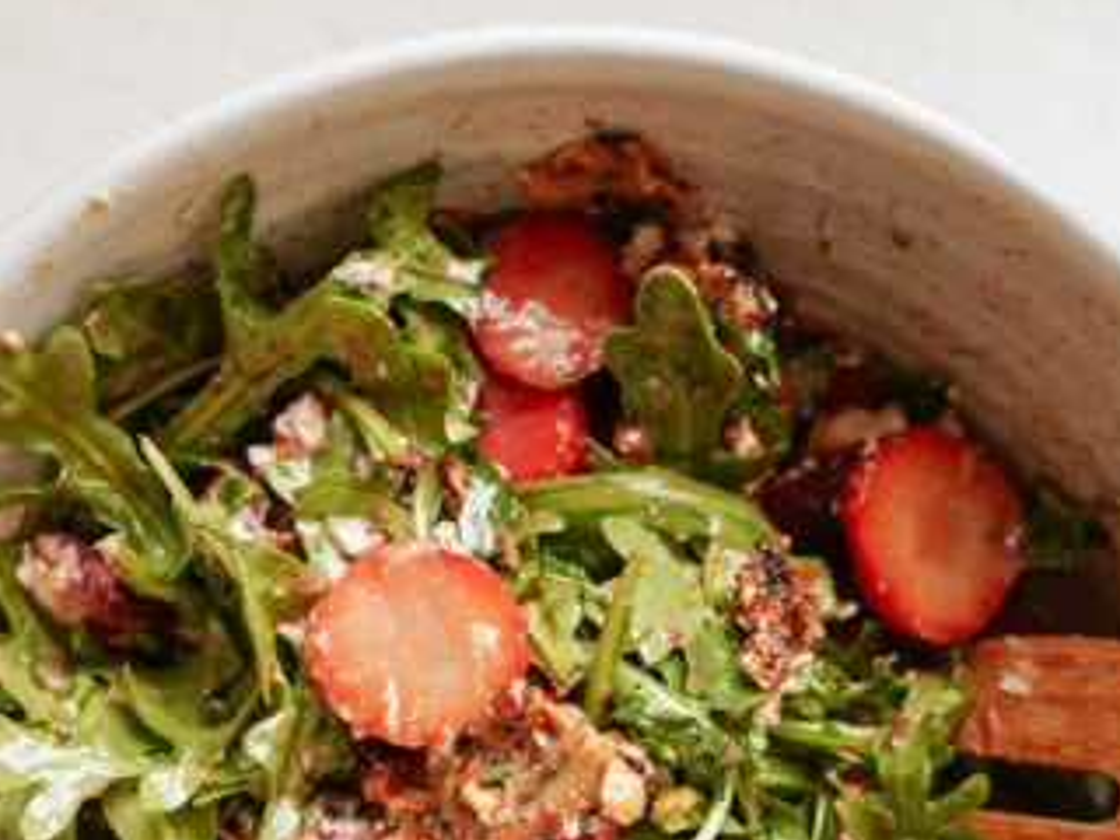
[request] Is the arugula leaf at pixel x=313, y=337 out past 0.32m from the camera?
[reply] Yes
